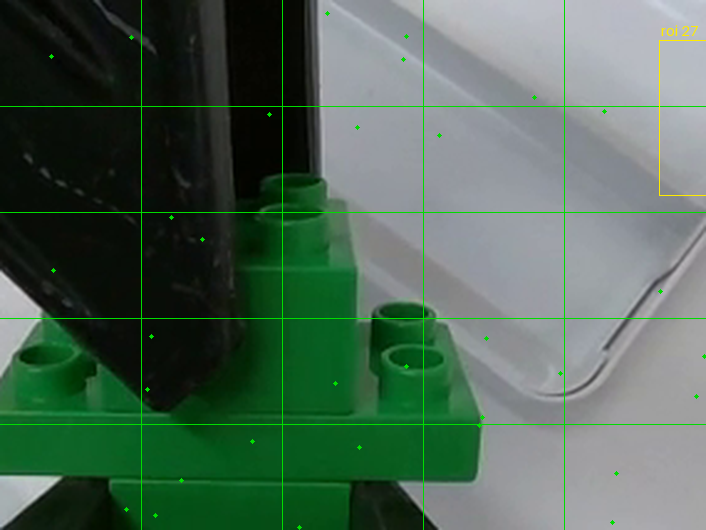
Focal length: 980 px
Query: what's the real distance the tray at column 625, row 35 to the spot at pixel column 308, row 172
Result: 25.1cm
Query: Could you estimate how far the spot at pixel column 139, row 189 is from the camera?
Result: 10.0cm
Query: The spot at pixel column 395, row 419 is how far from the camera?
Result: 11.9cm
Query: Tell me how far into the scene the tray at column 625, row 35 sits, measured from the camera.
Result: 36.2cm
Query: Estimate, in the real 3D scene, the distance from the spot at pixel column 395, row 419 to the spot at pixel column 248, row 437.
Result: 1.8cm
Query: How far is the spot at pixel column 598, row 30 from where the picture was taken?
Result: 36.3cm
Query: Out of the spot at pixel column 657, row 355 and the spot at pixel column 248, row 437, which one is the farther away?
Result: the spot at pixel column 657, row 355
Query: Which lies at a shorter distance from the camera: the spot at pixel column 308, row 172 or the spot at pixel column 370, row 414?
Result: the spot at pixel column 370, row 414
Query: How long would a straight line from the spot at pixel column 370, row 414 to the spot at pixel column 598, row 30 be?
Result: 27.7cm
